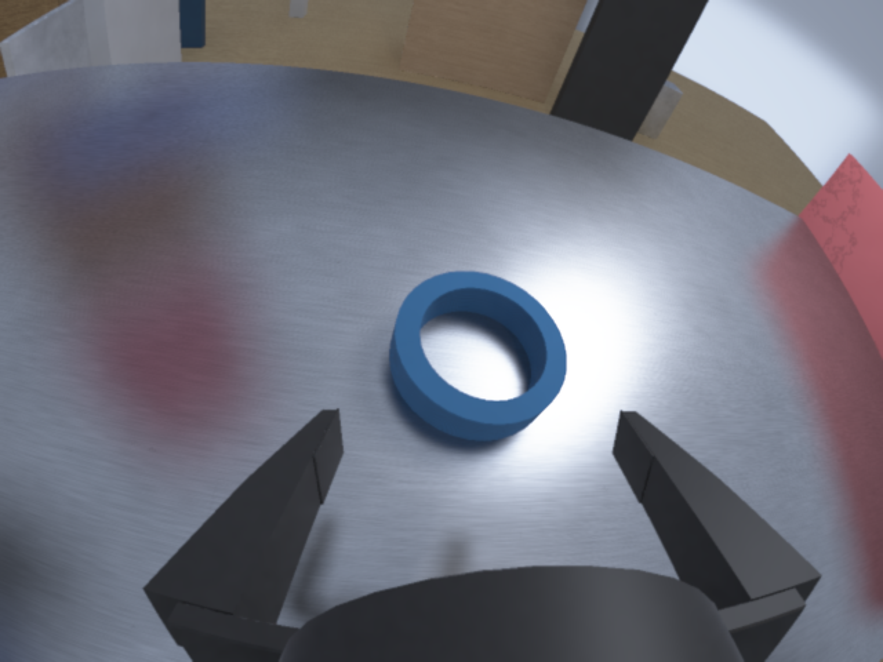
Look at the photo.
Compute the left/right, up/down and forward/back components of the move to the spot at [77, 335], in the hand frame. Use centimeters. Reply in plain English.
24 cm to the left, 1 cm up and 7 cm forward from the fingertips.
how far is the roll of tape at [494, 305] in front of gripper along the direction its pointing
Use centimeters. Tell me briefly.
Approximately 15 cm.
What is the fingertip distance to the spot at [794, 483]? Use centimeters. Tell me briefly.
approx 32 cm
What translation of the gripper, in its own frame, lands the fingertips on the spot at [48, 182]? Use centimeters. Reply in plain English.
36 cm to the left, 12 cm up and 16 cm forward, gripper frame.
